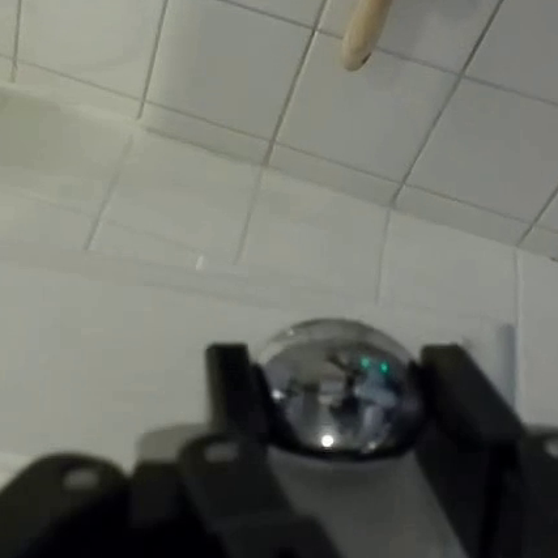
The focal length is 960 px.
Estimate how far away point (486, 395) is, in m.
0.146
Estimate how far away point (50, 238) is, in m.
0.721
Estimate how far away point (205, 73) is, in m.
0.764
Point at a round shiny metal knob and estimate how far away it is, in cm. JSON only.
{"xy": [336, 366], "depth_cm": 16.3}
